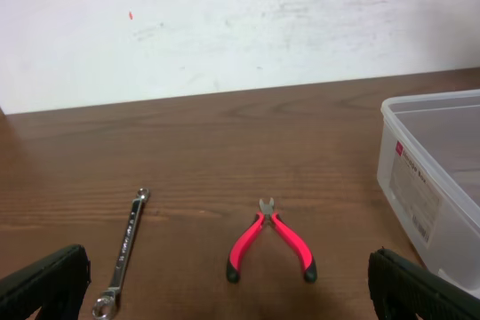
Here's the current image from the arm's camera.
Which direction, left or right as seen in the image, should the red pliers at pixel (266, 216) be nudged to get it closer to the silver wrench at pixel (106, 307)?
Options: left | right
left
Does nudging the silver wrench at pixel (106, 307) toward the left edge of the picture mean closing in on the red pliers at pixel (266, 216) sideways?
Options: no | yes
no
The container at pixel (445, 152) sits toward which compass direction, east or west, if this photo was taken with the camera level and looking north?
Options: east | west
east
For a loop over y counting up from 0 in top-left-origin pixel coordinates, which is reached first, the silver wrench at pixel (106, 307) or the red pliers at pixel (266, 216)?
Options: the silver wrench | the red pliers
the red pliers
